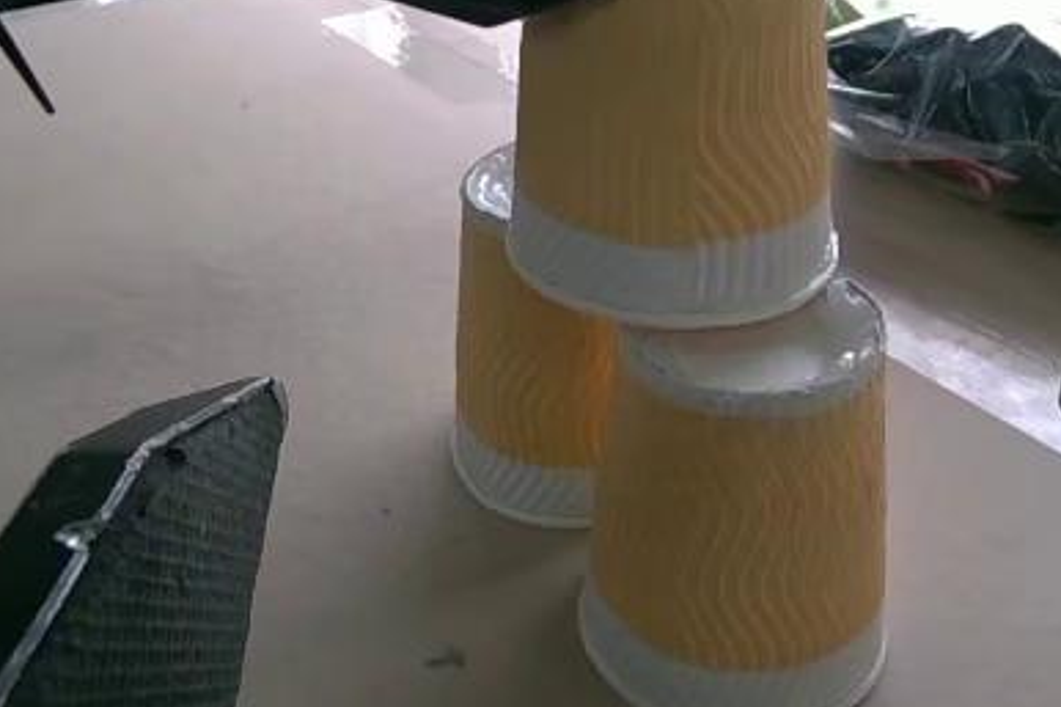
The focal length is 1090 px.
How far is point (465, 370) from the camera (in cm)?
28.6
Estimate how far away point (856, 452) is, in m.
0.215
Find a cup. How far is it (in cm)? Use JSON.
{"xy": [735, 584], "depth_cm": 21.7}
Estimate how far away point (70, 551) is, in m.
0.066
